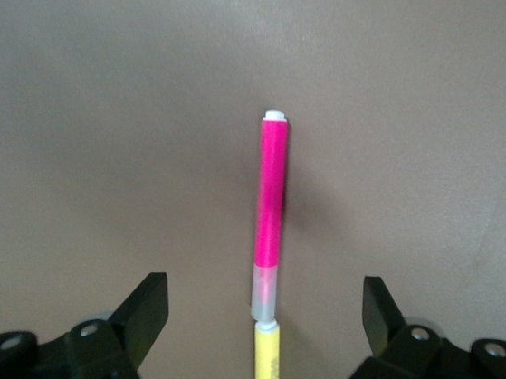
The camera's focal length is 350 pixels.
[INFO] in-plane offset from the tool axis to the pink marker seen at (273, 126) (metres): 0.002 to the right, 0.082 up
[INFO] axial distance tip to the pink marker (metres): 0.055
